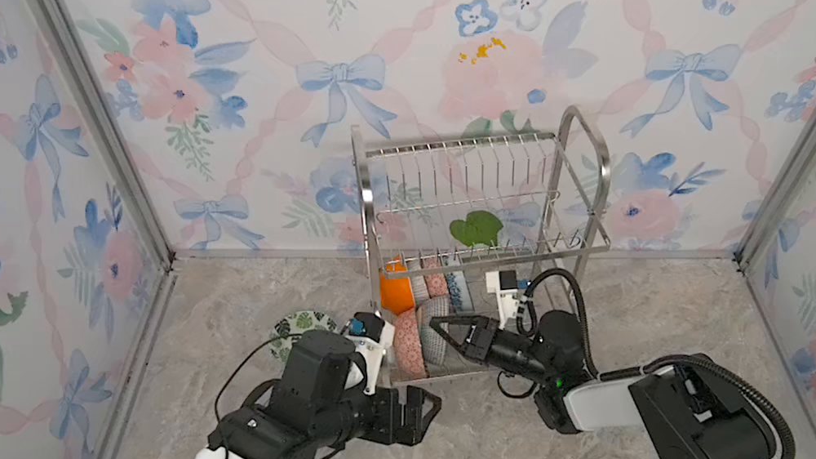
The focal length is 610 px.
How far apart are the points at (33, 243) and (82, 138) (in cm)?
23.1
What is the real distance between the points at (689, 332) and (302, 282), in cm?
73.2
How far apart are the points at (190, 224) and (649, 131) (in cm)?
88.1
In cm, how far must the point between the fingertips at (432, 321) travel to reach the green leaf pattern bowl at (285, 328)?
28.6
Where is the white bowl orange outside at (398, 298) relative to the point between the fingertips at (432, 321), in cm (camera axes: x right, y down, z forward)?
-5.4, -3.7, 8.2
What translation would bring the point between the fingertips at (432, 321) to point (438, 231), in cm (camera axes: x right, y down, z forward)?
0.9, -13.0, -4.5
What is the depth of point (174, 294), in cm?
118.9
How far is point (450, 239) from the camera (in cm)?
87.5
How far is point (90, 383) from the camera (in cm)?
100.1
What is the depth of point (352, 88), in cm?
100.1
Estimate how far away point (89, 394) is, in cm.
100.1
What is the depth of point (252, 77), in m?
0.991
